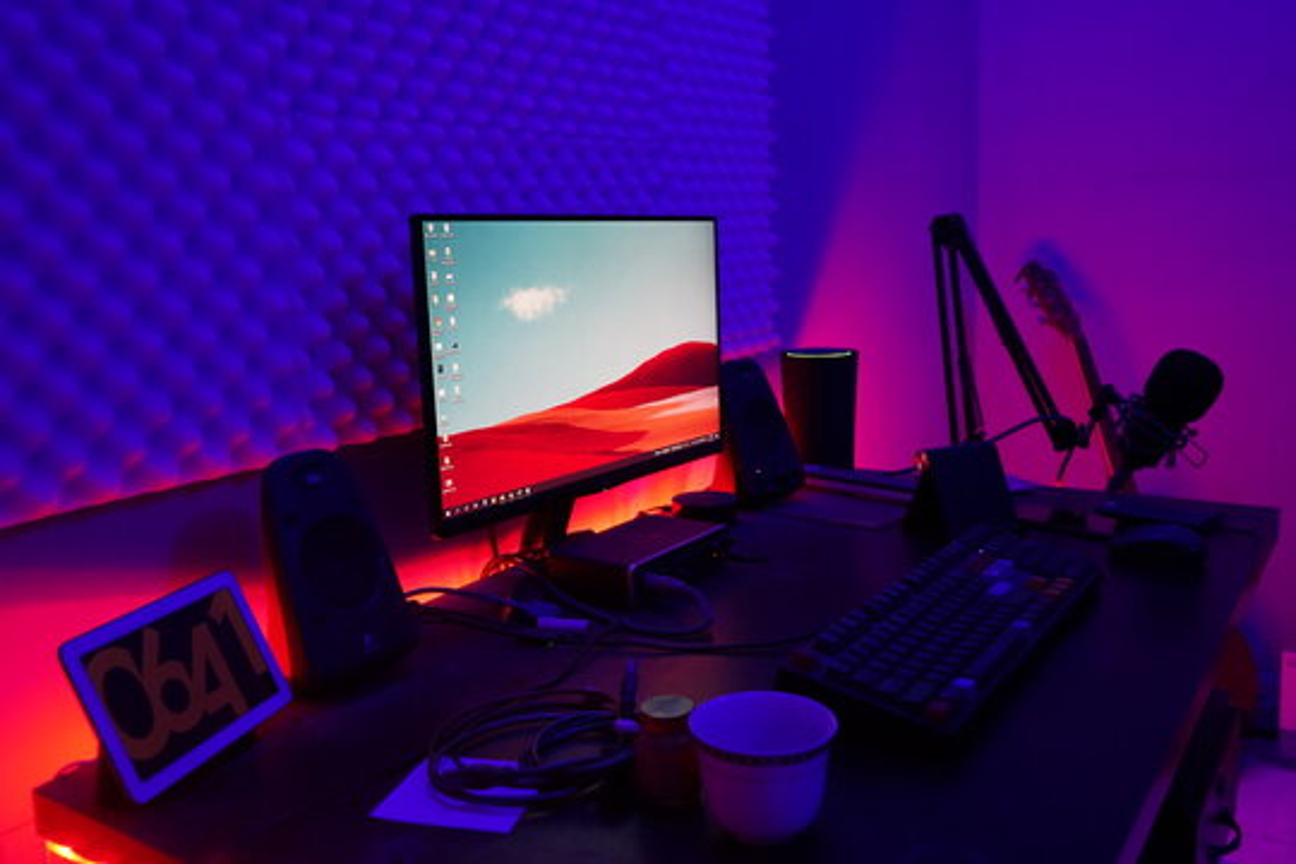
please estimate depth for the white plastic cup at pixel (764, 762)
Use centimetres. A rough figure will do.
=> 94 centimetres.
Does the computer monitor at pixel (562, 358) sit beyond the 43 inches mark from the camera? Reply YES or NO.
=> YES.
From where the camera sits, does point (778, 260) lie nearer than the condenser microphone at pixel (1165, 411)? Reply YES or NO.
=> NO.
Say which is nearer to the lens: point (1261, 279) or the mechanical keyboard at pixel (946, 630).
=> The mechanical keyboard at pixel (946, 630).
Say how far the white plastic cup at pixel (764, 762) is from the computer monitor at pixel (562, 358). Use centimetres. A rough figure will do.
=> 64 centimetres.
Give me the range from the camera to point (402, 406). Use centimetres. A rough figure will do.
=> 146 centimetres.
